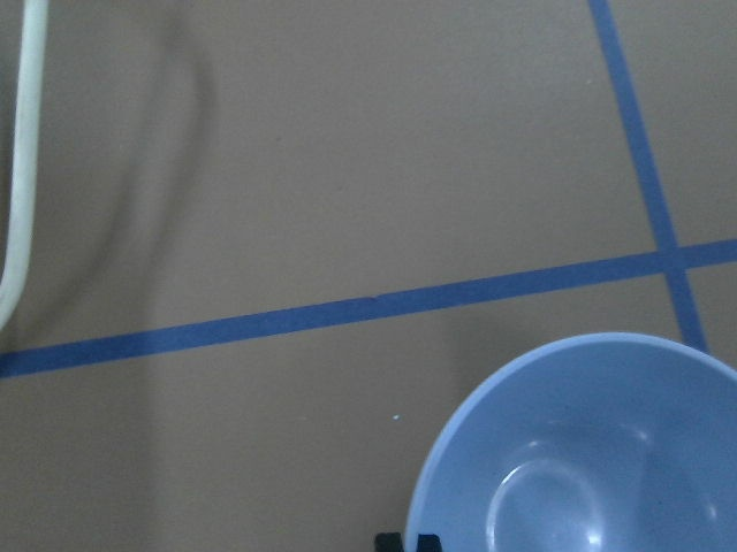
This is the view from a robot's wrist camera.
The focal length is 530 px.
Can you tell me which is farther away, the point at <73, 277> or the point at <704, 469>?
The point at <73, 277>
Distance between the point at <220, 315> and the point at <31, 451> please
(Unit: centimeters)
About 8.8 cm
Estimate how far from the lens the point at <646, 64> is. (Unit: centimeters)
About 26.2 cm
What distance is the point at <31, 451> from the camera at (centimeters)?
About 20.7 cm
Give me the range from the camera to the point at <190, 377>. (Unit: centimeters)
About 21.6 cm
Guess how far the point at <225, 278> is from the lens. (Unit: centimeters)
About 22.6 cm
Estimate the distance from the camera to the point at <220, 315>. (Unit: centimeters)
About 22.2 cm
